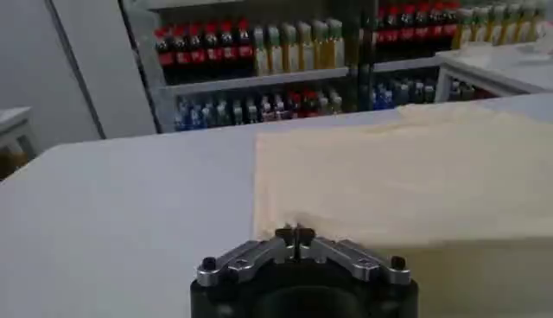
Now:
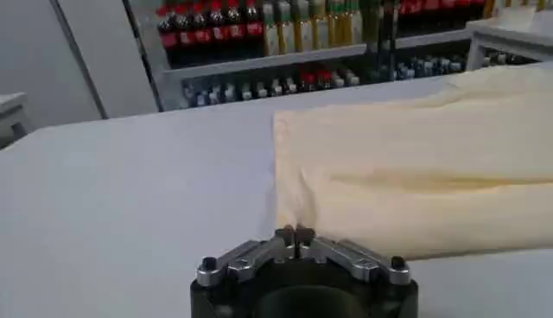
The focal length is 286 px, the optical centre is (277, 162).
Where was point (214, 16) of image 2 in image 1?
[209, 38]
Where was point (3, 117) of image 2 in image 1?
[9, 131]
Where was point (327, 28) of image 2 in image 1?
[312, 53]
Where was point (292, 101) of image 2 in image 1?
[275, 127]
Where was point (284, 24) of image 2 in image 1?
[274, 47]
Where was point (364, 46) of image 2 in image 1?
[346, 69]
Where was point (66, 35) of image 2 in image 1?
[65, 48]
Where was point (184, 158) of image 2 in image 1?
[183, 176]
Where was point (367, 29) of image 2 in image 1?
[349, 54]
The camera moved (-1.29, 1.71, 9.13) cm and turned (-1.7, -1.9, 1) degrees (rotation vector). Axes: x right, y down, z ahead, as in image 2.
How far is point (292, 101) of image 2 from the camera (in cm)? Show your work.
Same point in image 1: (275, 127)
Lens distortion: small
With the camera's turn undone = (275, 127) rotated by (1.7, 1.9, -1) degrees = (284, 118)
Shift in y = 118 - 101 = 17 px
Pixels from centre = 118 - 162 = -44 px
Depth = (focal length * move down - pixels from centre * move ahead) / shift = (286 * 1.71 - (-44) * 9.13) / 17 = (489.06 - (-401.72)) / 17 = 890.78 / 17 = 52.4 cm
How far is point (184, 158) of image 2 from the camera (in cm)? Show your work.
Same point in image 1: (183, 176)
Lens distortion: small
With the camera's turn undone = (183, 176) rotated by (1.7, 1.9, -1) degrees = (194, 169)
Shift in y = 169 - 158 = 11 px
Pixels from centre = 169 - 162 = 7 px
Depth = (focal length * move down - pixels from centre * move ahead) / shift = (286 * 1.71 - 7 * 9.13) / 11 = (489.06 - 63.91) / 11 = 425.15 / 11 = 38.6 cm
